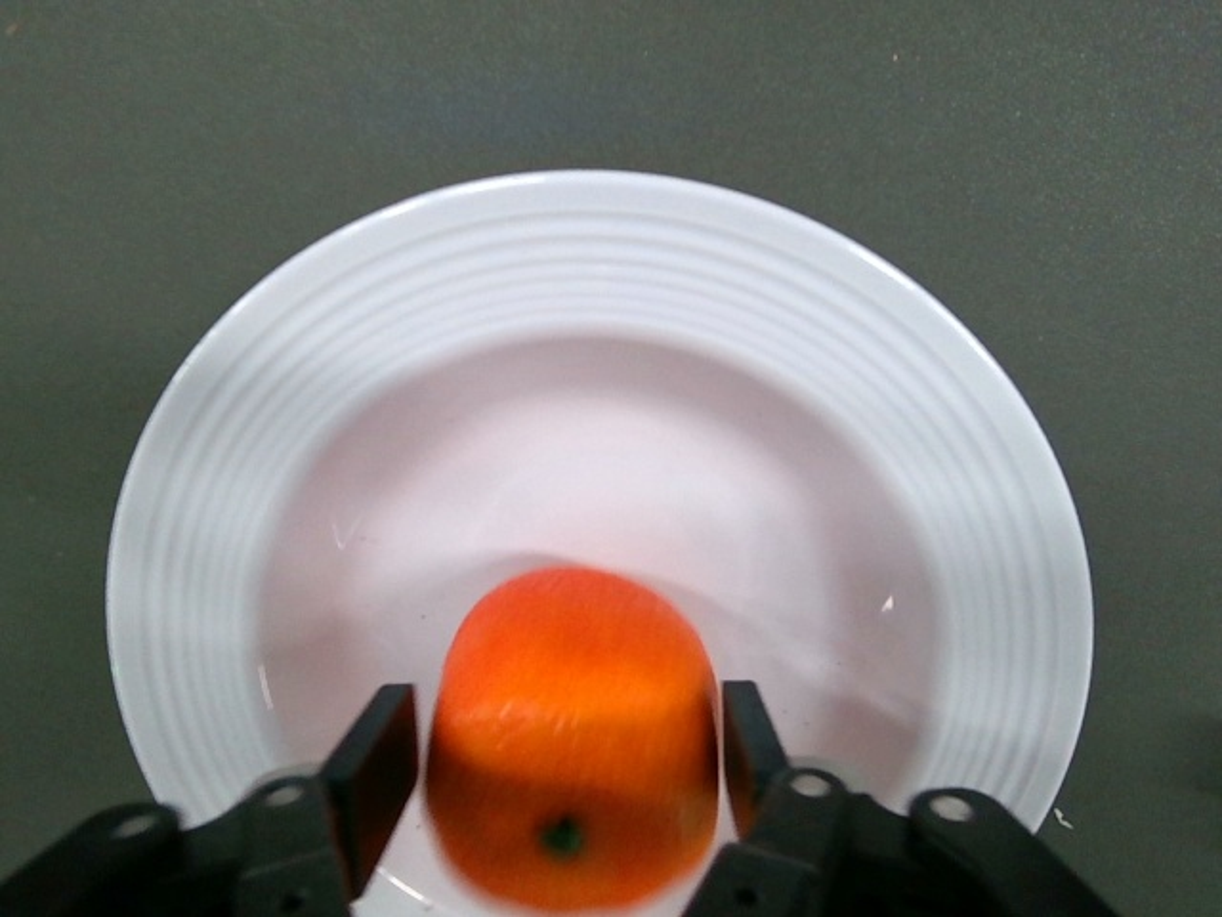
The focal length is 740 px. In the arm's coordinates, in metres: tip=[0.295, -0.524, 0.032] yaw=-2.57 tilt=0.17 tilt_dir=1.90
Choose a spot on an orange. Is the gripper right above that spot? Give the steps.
Orange: pixel (575, 734)
Where the gripper would land: (570, 746)
Offset right in the image ≈ 0.005 m
Offset up in the image ≈ 0.022 m
Image right, in the arm's axes = (cos(yaw), sin(yaw)) = (cos(-2.57), sin(-2.57)) = (-0.841, -0.541)
Image up, in the arm's axes = (-sin(yaw), cos(yaw)) = (0.541, -0.841)
Move = offset right * image right + offset up * image up = 0.005 * (-0.841, -0.541) + 0.022 * (0.541, -0.841) = (0.008, -0.021) m
Goal = tip + move = (0.295, -0.524) + (0.008, -0.021) = (0.303, -0.545) m
Distance to move = sqrt(0.008^2 + (-0.021)^2) = 0.022 m
Lined up (within 0.02 m)? 0.022 >= 0.02, so no
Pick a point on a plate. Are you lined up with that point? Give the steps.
Plate: pixel (575, 287)
Where the gripper would land: (570, 746)
Offset right in the image ≈ 0.003 m
Offset up in the image ≈ 0.099 m
Image right, in the arm's axes = (cos(yaw), sin(yaw)) = (cos(-2.57), sin(-2.57)) = (-0.841, -0.541)
Image up, in the arm's axes = (-sin(yaw), cos(yaw)) = (0.541, -0.841)
Move = offset right * image right + offset up * image up = 0.003 * (-0.841, -0.541) + 0.099 * (0.541, -0.841) = (0.051, -0.085) m
Goal = tip + move = (0.295, -0.524) + (0.051, -0.085) = (0.346, -0.609) m
Distance to move = sqrt(0.051^2 + (-0.085)^2) = 0.099 m
Lined up (within 0.02 m)? 0.099 >= 0.02, so no
